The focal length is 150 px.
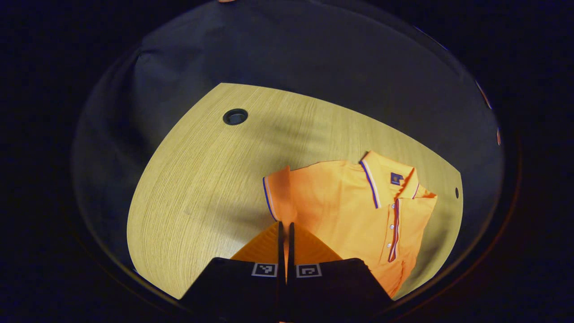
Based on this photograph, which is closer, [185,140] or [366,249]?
[366,249]

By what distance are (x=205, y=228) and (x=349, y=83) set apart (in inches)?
17.06

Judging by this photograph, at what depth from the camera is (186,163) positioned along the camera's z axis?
0.23 meters

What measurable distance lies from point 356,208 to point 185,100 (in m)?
0.59

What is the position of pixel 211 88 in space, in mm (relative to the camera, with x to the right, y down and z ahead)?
(-250, -290, 362)

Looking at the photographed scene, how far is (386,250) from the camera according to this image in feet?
0.56

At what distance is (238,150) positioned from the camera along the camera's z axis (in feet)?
0.83

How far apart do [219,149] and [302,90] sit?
265mm

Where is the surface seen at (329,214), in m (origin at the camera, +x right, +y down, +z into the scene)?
(0.067, 0.089, 0.208)

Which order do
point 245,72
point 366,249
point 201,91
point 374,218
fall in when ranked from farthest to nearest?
point 201,91 > point 245,72 > point 374,218 > point 366,249

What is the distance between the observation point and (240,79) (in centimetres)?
33.0

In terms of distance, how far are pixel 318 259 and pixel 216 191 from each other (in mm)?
193

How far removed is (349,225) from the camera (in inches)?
7.84

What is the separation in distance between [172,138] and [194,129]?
0.06m

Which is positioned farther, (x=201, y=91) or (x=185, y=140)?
(x=201, y=91)

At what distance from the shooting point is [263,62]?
26.4cm

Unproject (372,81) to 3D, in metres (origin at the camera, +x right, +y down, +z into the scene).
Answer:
(0.192, -0.213, 0.227)

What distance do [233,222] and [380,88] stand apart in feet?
1.39

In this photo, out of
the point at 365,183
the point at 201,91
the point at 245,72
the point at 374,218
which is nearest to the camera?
the point at 374,218

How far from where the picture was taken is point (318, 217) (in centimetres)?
20.5

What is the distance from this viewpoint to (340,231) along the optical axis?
0.20m

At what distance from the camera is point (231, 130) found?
0.27m

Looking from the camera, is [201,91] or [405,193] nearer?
[405,193]
